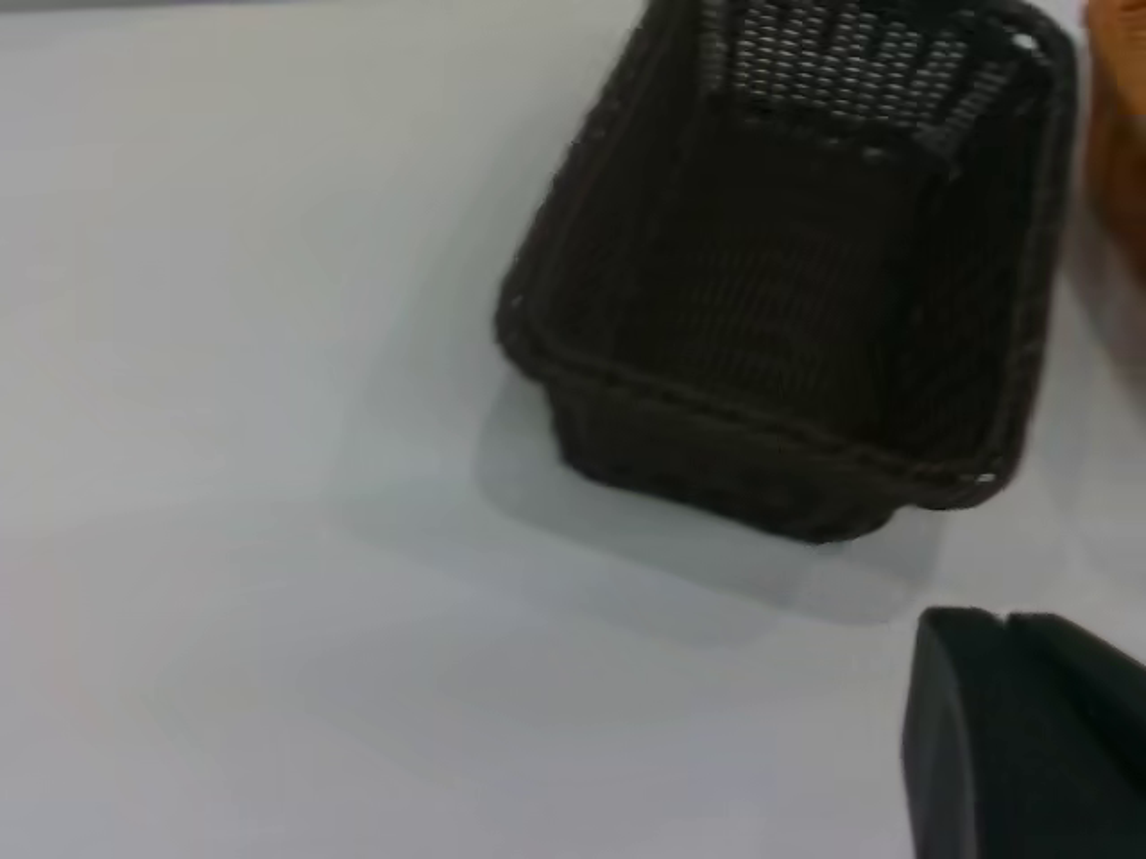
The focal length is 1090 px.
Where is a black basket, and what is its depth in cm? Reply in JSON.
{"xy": [788, 303], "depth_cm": 54.6}
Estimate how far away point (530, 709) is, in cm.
43.2
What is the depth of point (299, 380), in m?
0.52
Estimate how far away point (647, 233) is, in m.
0.56
